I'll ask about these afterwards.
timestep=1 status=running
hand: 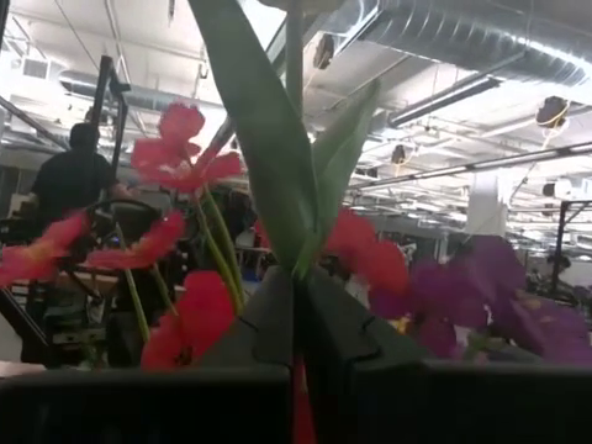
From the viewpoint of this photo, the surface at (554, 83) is 3.32m away.
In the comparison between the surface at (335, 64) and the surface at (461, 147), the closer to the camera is the surface at (335, 64).
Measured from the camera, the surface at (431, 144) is 4.66m away.
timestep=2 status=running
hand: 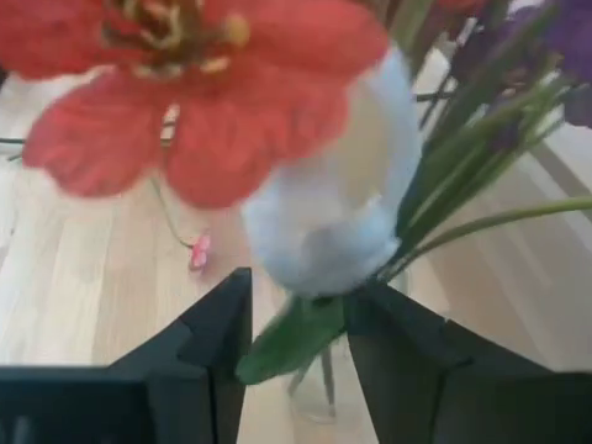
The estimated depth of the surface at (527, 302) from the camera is 0.33m.
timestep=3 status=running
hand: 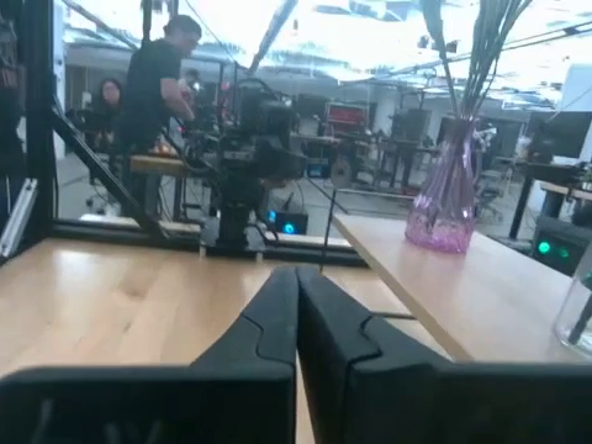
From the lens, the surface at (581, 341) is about 0.26m away.
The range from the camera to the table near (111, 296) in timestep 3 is 0.52m.
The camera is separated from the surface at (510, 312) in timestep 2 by 0.33m.
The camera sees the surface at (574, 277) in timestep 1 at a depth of 3.98m.
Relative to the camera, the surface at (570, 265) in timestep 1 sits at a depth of 4.03m.
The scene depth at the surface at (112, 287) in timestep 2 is 0.32m.
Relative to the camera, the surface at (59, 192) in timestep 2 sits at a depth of 0.39m.
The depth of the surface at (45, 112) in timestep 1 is 4.17m.
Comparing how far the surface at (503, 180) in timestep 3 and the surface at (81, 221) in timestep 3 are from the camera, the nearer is the surface at (81, 221) in timestep 3.
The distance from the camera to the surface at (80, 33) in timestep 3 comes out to 3.66m.
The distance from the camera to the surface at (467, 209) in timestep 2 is 0.39m.
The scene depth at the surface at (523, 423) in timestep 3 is 0.04m.
